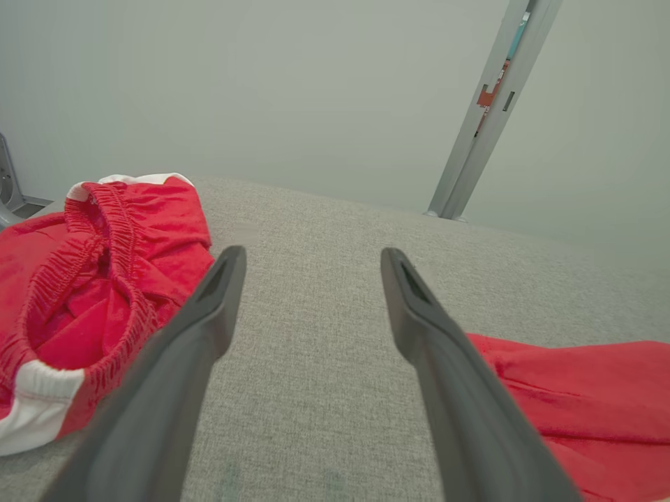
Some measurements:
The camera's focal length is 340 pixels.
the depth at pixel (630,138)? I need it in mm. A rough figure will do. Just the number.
663
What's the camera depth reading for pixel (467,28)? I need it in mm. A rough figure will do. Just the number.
565
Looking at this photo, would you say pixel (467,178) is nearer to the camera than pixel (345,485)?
no
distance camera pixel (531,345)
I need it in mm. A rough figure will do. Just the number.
248
